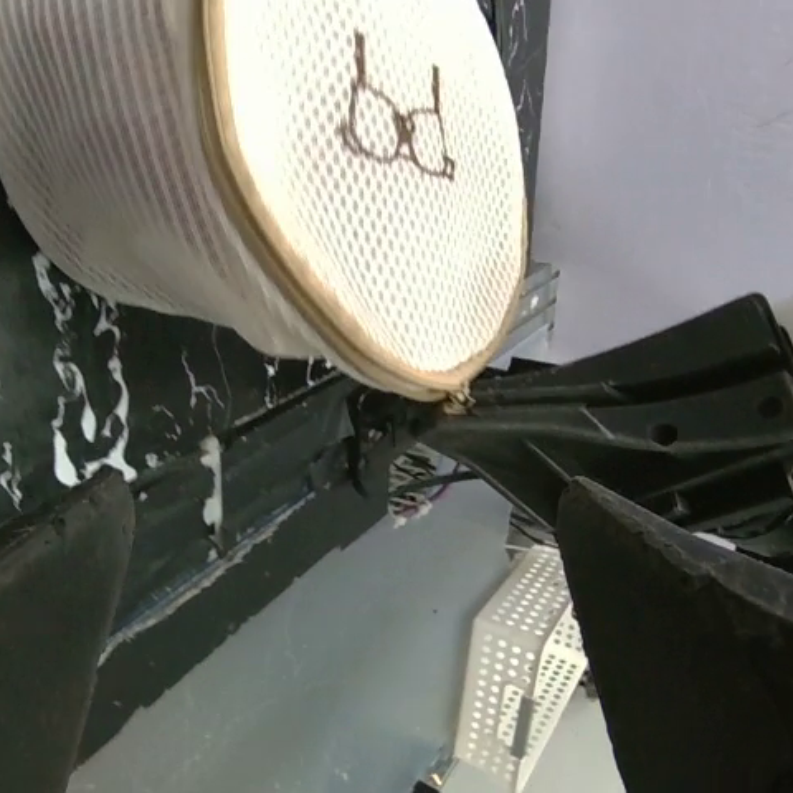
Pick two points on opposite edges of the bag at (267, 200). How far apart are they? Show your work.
True span ≈ 18.7 cm
Edges: (10, 200), (526, 200)
Span in pixels = 526 - 10 = 516 px
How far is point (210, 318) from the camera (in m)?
0.22
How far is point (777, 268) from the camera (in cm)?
63.8
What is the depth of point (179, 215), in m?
0.18
